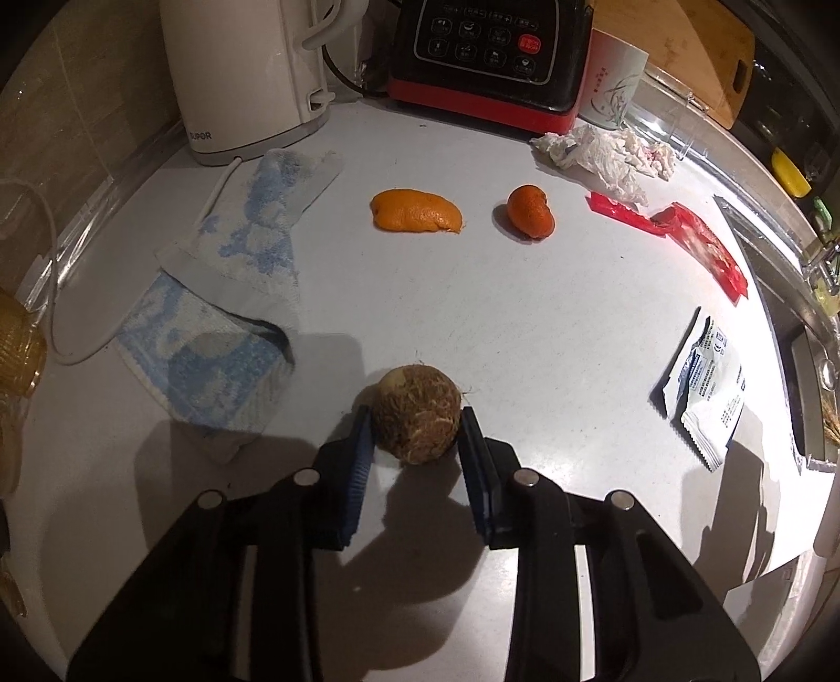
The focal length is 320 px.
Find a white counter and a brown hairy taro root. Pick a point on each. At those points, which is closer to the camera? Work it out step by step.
White counter: pixel (525, 326), depth: about 15.6 cm
Brown hairy taro root: pixel (418, 415), depth: about 10.2 cm
Comparison: 10.2 < 15.6
Answer: brown hairy taro root
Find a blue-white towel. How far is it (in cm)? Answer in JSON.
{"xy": [221, 315], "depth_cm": 15.0}
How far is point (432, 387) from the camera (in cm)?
10.9
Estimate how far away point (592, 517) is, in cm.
6.4
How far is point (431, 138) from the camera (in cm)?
23.9
